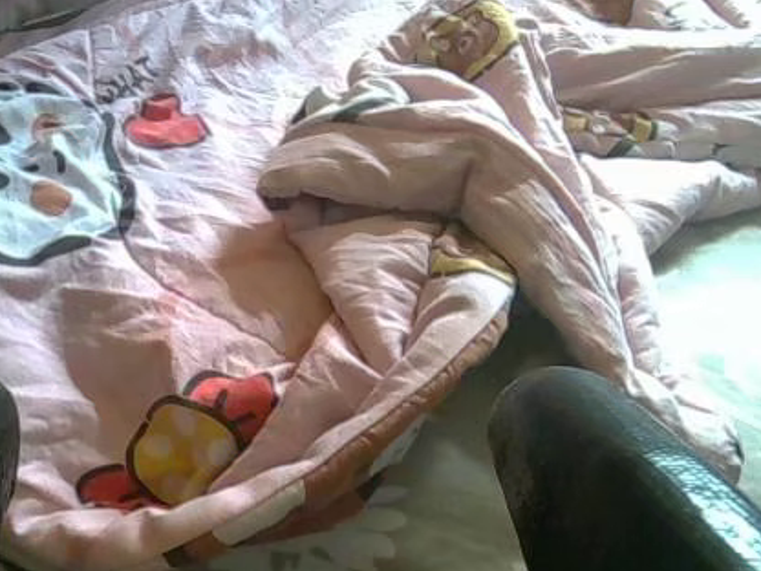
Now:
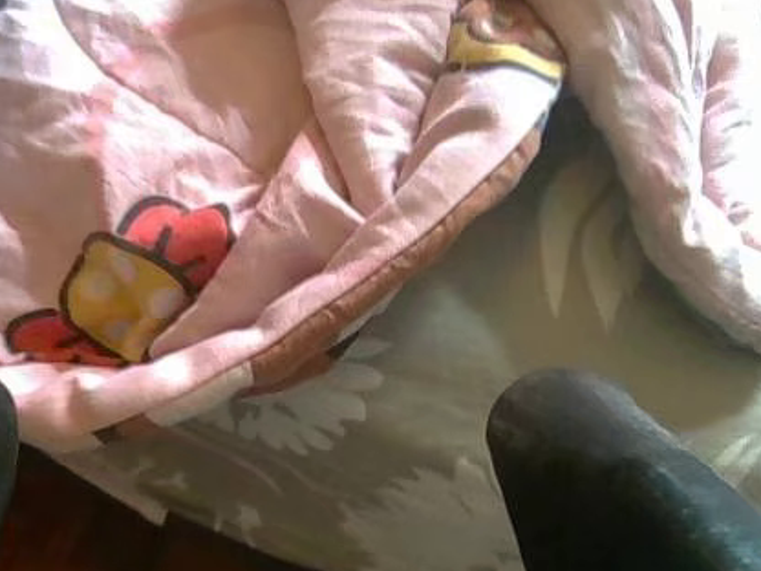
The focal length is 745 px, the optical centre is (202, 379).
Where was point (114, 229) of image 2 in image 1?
[180, 392]
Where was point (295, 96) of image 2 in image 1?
[313, 306]
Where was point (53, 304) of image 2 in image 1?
[121, 460]
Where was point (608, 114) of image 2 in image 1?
[552, 307]
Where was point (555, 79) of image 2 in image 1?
[510, 283]
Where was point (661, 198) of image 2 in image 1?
[604, 362]
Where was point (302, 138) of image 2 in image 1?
[327, 325]
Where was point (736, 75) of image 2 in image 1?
[639, 292]
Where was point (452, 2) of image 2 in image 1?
[428, 238]
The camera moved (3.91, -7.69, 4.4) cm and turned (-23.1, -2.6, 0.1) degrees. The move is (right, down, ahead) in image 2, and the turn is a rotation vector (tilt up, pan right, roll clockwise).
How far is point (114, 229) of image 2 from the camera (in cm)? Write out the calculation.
In image 1: (180, 392)
Lens distortion: small
Corrected for the turn = (180, 392) rotated by (23.1, 2.6, -0.1) degrees = (214, 76)
Disparity in y = 76 - 229 = -153 px
Pixels from centre = 76 - 379 = -303 px
Depth = (focal length * move down - pixels from centre * move ahead) / disparity = (745 * (-7.69) - (-303) * 4.4) / (-153) = (-5729.05 - (-1333.2)) / (-153) = -4395.85 / (-153) = 28.7 cm
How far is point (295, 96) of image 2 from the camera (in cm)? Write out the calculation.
In image 1: (313, 306)
Lens distortion: small
Corrected for the turn = (313, 306) rotated by (23.1, 2.6, -0.1) degrees = (365, -31)
Disparity in y = -31 - 96 = -127 px
Pixels from centre = -31 - 379 = -410 px
Depth = (focal length * move down - pixels from centre * move ahead) / disparity = (745 * (-7.69) - (-410) * 4.4) / (-127) = (-5729.05 - (-1804)) / (-127) = -3925.05 / (-127) = 30.9 cm
